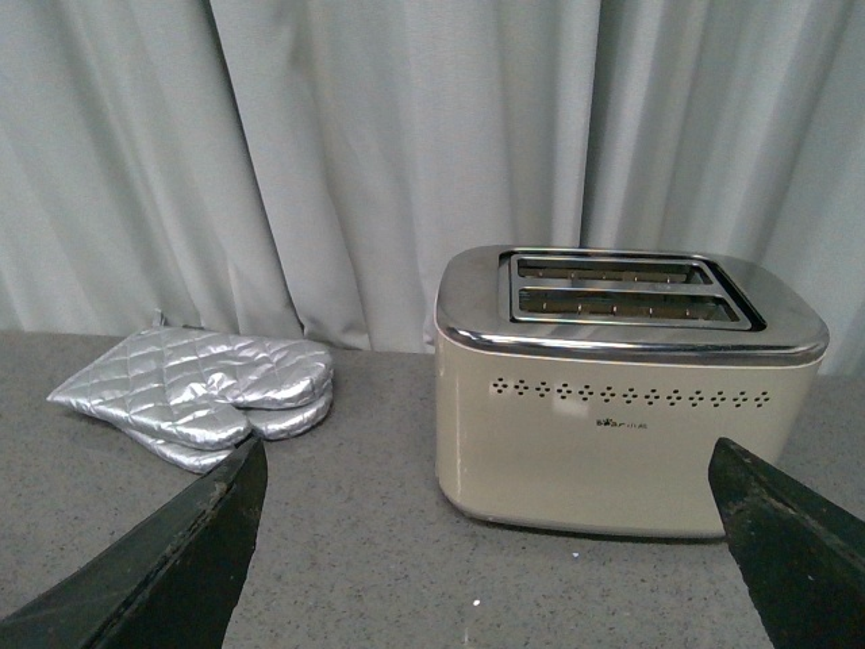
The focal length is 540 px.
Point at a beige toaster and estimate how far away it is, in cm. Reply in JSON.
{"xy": [622, 392], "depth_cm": 32.9}
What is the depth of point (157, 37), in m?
0.48
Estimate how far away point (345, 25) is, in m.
0.49
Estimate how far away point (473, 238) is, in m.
0.55
